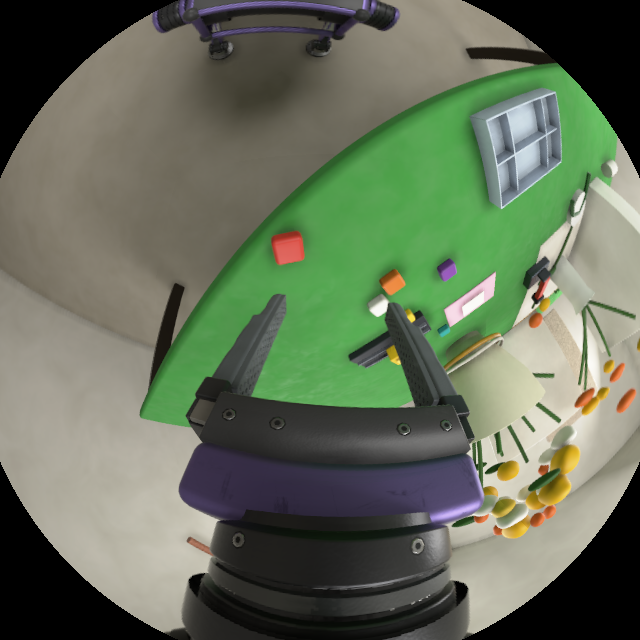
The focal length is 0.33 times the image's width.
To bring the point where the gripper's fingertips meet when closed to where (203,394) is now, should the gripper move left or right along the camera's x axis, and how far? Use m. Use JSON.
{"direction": "left", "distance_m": 0.058}

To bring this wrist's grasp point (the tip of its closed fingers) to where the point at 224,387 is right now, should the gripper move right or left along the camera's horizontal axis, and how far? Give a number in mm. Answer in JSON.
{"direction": "left", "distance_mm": 50}

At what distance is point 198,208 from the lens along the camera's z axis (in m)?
0.73

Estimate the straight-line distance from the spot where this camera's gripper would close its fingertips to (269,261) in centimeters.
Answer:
11.0

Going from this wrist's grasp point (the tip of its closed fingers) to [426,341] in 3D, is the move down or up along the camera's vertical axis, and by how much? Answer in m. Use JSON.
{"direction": "down", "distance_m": 0.023}

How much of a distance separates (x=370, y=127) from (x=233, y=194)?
66.0 cm

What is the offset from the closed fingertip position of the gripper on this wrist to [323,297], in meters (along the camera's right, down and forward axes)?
(-0.008, -0.022, 0.132)

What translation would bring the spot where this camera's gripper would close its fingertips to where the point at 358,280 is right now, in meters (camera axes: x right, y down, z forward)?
(0.041, -0.045, 0.121)

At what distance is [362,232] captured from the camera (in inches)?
8.94

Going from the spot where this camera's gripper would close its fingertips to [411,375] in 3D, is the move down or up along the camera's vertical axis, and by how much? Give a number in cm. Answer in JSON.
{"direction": "down", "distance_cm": 4.0}

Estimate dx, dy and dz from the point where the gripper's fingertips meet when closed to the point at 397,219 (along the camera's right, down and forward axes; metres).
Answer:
(0.079, -0.110, 0.053)

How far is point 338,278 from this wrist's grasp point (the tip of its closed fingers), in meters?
0.12

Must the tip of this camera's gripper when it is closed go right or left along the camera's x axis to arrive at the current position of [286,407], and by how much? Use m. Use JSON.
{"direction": "left", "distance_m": 0.023}

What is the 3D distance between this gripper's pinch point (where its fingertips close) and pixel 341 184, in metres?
0.12

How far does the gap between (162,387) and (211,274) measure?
779 mm

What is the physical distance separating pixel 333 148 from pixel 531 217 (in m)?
0.77

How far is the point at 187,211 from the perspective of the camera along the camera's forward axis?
0.72 meters

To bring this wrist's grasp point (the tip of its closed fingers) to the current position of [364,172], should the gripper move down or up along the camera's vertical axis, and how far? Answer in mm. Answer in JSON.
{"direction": "up", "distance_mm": 135}

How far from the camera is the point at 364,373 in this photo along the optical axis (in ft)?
1.94

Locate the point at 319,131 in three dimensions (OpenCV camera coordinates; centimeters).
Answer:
(-0.2, -75.4, 60.7)
